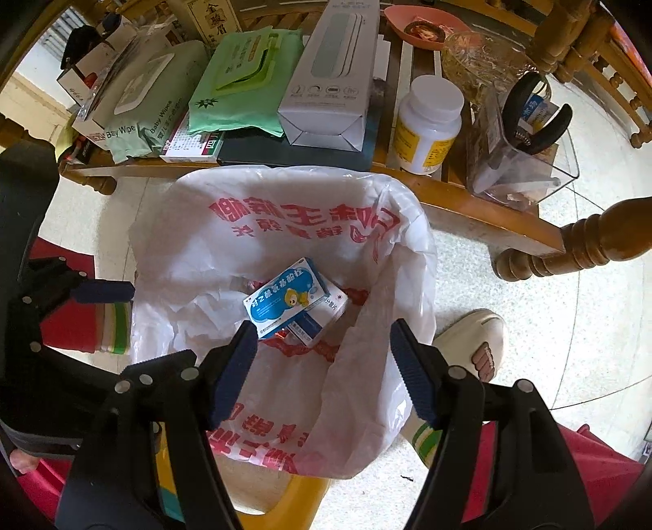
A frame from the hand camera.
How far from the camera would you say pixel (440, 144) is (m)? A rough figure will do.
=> about 0.15 meters
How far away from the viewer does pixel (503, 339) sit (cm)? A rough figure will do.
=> about 29 centimeters
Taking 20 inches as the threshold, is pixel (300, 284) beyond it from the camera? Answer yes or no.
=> no
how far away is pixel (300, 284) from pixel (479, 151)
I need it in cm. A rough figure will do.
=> about 24 centimeters
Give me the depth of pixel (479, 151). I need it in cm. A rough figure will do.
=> about 16 centimeters
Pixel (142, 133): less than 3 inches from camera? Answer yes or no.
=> no
